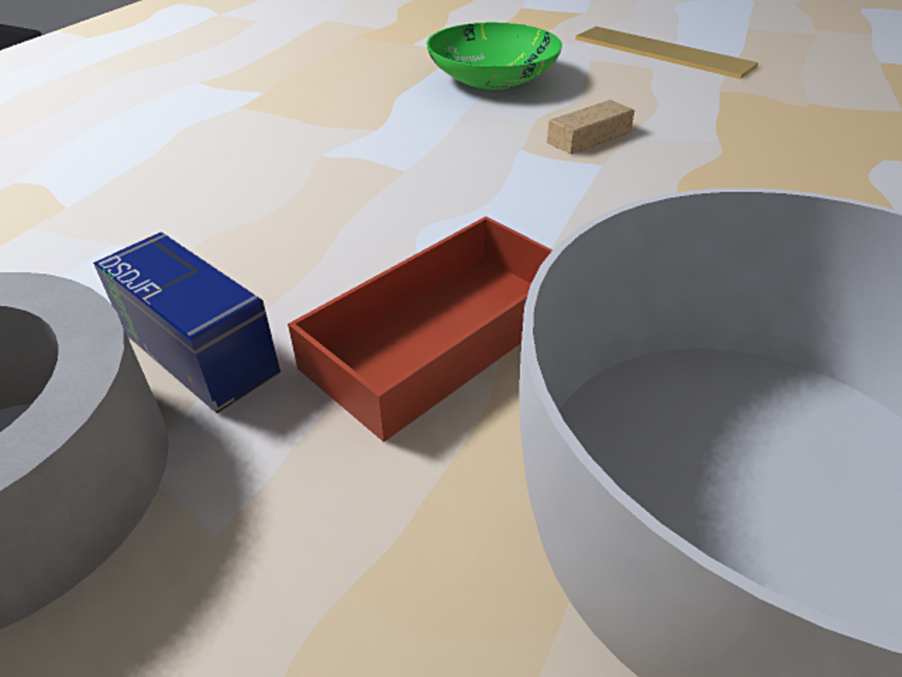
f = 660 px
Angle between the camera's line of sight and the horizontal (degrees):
42
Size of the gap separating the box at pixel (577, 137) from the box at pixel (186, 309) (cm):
23.7
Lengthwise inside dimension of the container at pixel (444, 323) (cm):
10.6
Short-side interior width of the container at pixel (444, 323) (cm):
5.0
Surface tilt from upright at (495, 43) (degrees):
47
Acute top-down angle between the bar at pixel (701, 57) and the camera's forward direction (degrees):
50
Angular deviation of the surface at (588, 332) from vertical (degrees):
8
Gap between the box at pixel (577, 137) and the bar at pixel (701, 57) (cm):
13.3
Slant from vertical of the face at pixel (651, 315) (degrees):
10
